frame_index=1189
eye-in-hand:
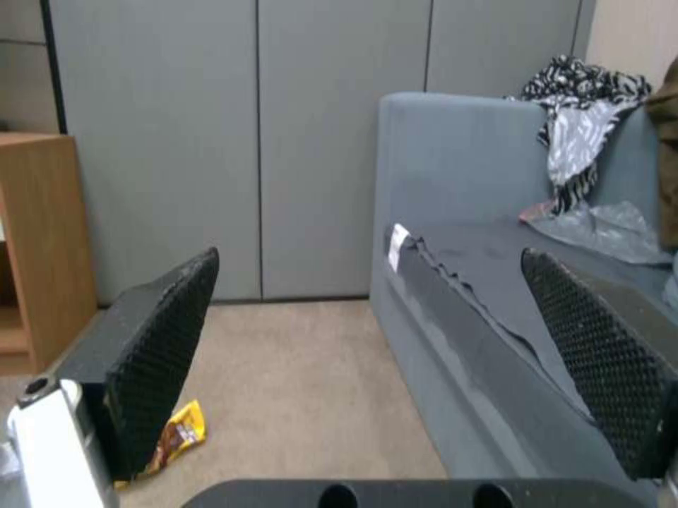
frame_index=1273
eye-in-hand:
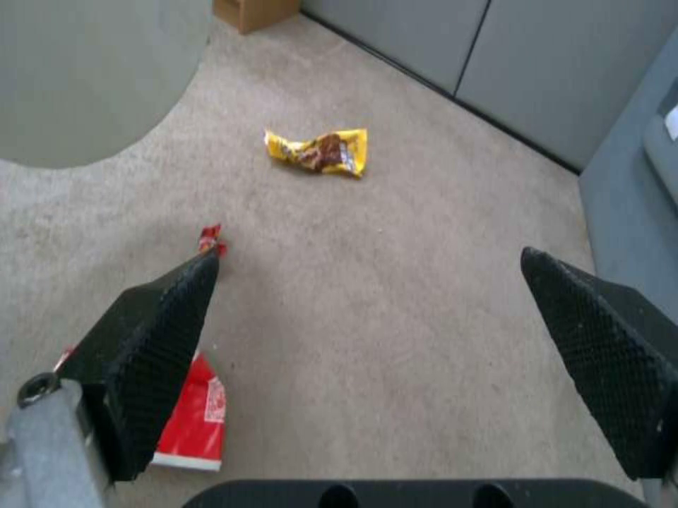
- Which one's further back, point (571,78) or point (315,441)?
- point (571,78)
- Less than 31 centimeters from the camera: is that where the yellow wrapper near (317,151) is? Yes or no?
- no
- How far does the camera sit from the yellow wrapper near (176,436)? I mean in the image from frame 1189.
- 72 centimeters
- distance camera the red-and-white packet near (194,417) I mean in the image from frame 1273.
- 33 centimeters
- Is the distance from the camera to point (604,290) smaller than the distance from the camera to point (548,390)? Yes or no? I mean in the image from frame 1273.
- yes
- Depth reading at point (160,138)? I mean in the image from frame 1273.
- 59 centimeters
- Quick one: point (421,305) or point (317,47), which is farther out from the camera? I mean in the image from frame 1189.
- point (317,47)
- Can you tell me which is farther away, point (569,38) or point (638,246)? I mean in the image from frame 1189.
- point (569,38)
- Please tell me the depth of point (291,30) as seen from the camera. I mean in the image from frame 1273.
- 105 centimeters
